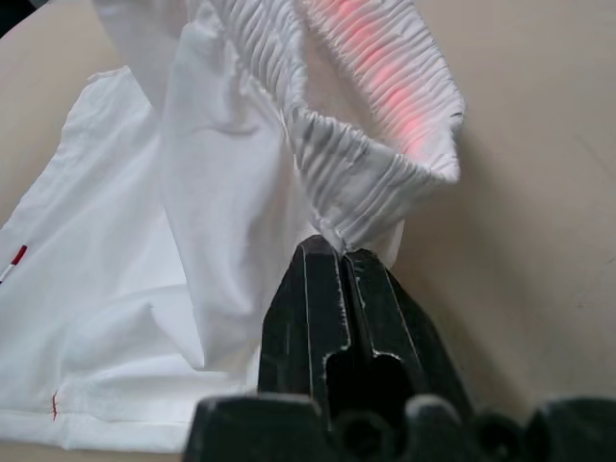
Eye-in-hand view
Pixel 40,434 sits 0.168m from the camera.
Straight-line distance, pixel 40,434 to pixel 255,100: 0.173m.
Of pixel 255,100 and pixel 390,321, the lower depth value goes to pixel 390,321.
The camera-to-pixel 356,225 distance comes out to 0.078m.
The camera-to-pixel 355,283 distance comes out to 0.069m.
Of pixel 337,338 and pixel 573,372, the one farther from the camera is pixel 573,372.
